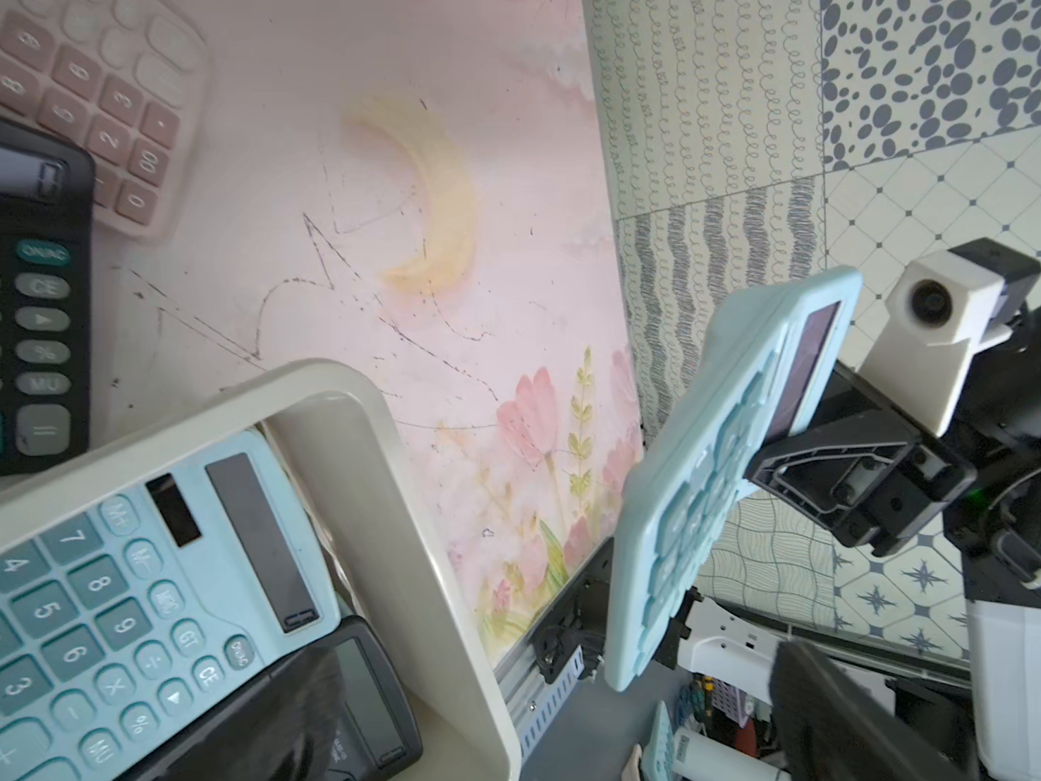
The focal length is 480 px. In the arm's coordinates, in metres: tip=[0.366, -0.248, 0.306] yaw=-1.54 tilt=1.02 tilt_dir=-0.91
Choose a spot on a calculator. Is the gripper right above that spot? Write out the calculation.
Calculator: at (65, 652)
Where the gripper would land: (195, 533)
Offset right in the picture ≈ -0.042 m
Offset up in the picture ≈ -0.041 m
Picture right, in the arm's axes = (cos(yaw), sin(yaw)) = (cos(-1.54), sin(-1.54)) = (0.031, -1.000)
Picture up, in the arm's axes = (-sin(yaw), cos(yaw)) = (1.000, 0.031)
Move = offset right × picture right + offset up × picture up = -0.042 × (0.031, -1.000) + (-0.041) × (1.000, 0.031) = (-0.042, 0.041) m
Target = tip + move = (0.366, -0.248) + (-0.042, 0.041) = (0.324, -0.207) m
Distance to move = √((-0.042)² + 0.041²) = 0.059 m
Lined up (within 0.02 m)? 0.059 ≥ 0.02, so no
